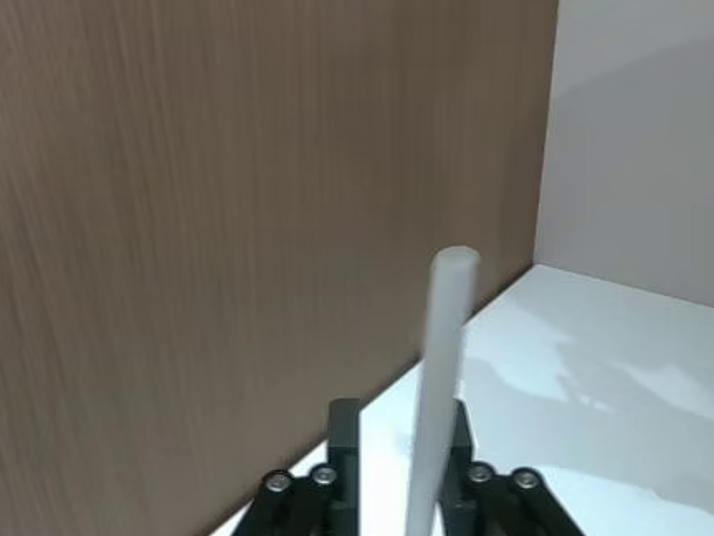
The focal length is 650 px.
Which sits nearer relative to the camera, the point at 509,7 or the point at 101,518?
the point at 101,518

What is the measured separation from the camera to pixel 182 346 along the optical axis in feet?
1.15

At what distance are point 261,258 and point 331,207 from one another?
0.217 ft

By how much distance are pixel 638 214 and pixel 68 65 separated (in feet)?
1.88

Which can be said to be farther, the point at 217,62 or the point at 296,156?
the point at 296,156

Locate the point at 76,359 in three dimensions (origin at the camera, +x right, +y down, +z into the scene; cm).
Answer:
(-12.8, 4.2, 29.9)

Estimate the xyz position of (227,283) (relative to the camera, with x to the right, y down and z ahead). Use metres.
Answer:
(-0.073, 0.009, 0.367)

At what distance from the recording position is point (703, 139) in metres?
0.60

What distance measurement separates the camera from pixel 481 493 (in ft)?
0.48

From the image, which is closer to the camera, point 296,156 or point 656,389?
point 296,156

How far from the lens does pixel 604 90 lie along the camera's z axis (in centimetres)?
64.0

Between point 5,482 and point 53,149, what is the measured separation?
0.15 meters

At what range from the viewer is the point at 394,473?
0.44 m

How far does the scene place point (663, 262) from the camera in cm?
66.9

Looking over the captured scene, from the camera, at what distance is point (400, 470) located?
0.45 meters

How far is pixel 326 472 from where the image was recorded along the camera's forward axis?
0.15m

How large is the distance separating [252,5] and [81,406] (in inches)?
8.40

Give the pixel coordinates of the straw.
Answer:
[440, 335]
